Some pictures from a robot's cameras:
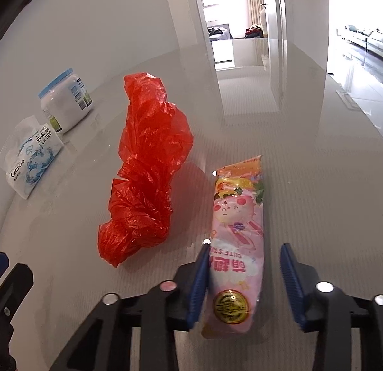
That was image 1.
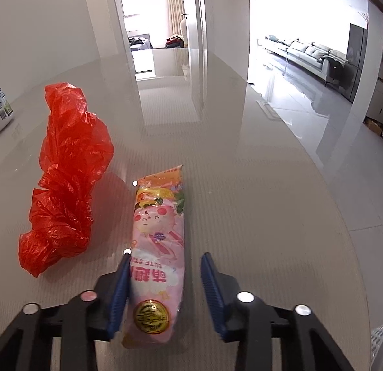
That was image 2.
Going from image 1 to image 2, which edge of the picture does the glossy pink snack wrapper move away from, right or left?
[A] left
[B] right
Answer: B
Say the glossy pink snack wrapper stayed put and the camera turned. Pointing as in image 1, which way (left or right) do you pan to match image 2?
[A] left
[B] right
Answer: B
